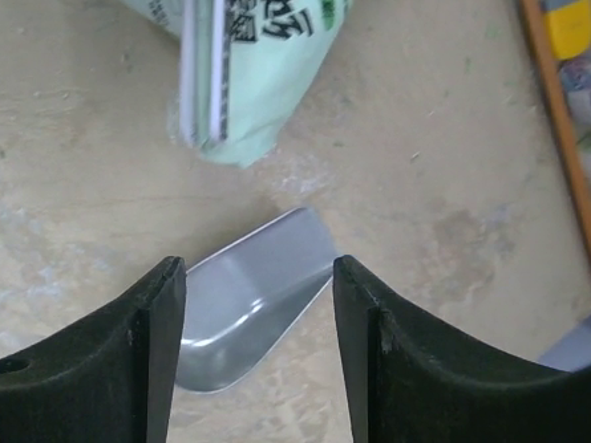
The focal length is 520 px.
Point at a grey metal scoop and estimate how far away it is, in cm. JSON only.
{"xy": [249, 291], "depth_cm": 36.7}
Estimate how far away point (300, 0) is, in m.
0.217
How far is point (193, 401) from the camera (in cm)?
36.5
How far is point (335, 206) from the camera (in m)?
0.384
